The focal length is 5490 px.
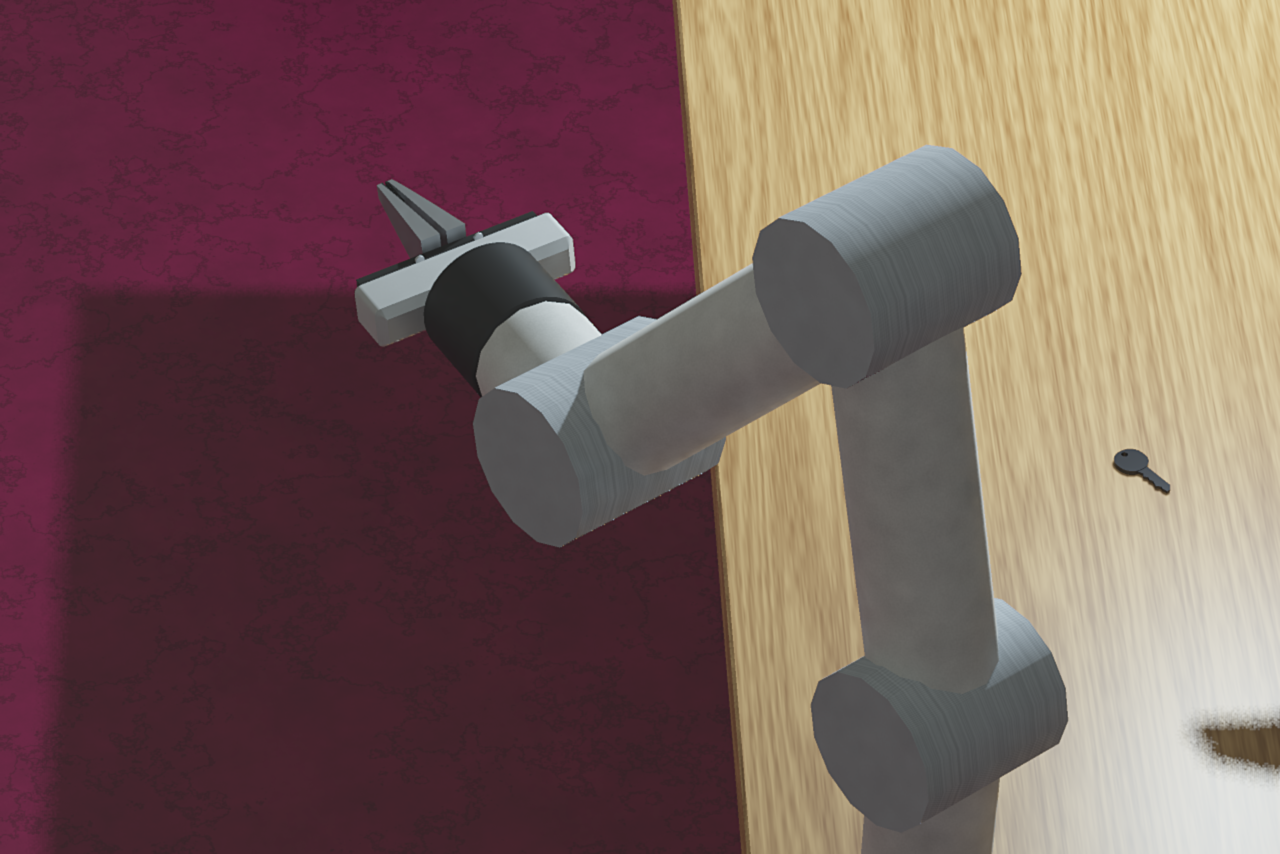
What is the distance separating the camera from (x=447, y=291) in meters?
2.774

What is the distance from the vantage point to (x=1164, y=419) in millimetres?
3148

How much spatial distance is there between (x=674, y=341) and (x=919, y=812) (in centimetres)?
25.4

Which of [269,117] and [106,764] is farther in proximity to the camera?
[269,117]

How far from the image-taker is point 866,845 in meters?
2.713

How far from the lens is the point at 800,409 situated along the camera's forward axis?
3.145m

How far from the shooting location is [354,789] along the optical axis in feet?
12.913

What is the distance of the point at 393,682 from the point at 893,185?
155.4cm

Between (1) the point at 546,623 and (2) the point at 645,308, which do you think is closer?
(1) the point at 546,623

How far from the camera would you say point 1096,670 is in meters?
2.981

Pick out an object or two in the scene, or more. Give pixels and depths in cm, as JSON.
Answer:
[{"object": "key", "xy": [1138, 466], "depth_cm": 311.1}]

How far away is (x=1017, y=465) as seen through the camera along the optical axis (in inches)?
122.54

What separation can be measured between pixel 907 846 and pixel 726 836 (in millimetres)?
1231

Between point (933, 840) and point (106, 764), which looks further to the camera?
point (106, 764)

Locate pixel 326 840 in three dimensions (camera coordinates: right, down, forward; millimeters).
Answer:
(-222, 293, 3895)

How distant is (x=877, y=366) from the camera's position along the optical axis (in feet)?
8.259

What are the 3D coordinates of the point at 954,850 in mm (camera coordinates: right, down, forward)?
(154, 207, 2684)

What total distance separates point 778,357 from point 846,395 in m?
0.039
